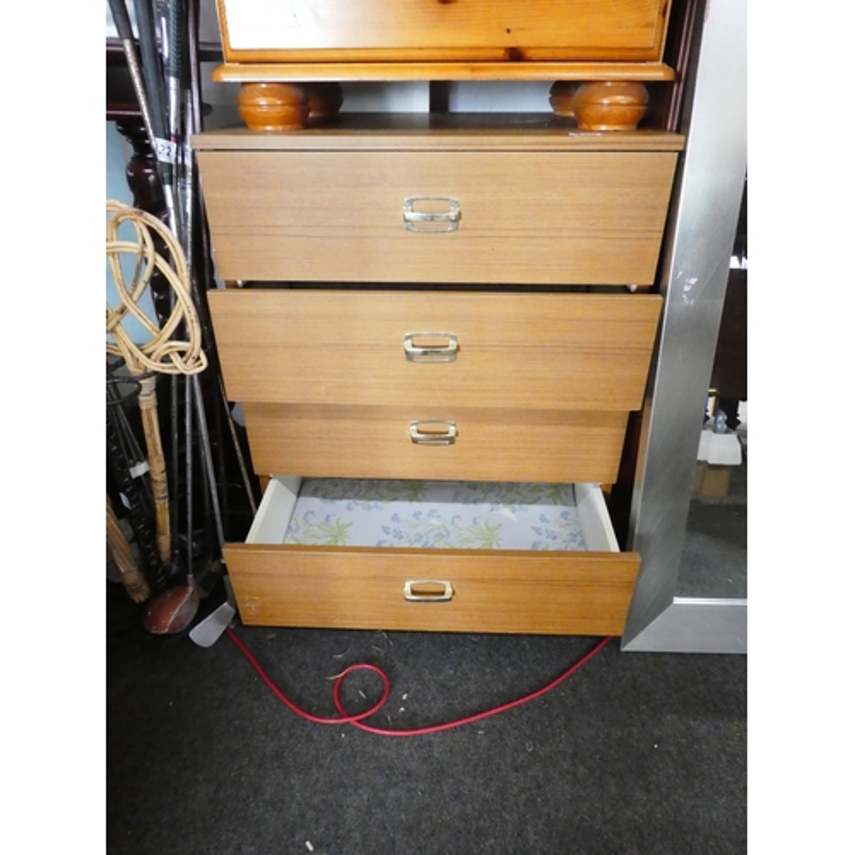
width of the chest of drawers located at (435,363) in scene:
79cm
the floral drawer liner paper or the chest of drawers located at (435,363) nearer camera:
the chest of drawers
